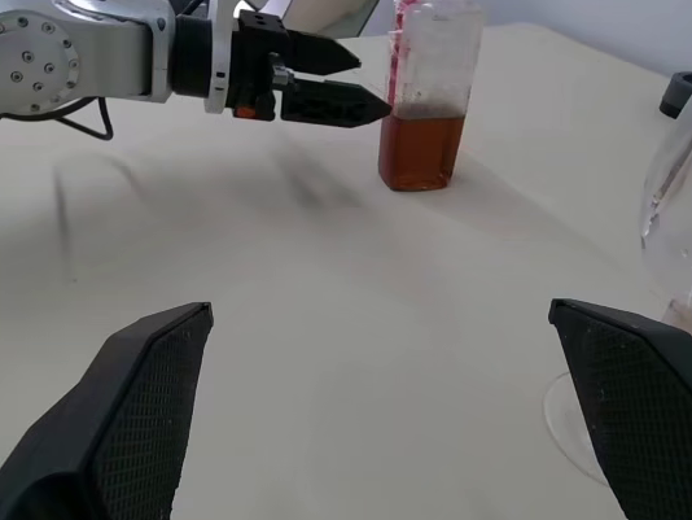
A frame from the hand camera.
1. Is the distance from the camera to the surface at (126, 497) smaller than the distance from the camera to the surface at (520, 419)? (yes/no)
yes
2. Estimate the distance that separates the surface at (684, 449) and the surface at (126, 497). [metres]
roughly 0.072m
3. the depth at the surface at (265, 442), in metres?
Around 0.214m.
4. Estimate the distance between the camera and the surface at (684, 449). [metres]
Depth: 0.066m.
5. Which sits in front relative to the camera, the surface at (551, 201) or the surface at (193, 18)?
The nearer one is the surface at (193, 18).
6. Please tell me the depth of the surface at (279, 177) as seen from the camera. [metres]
Its depth is about 0.400m.
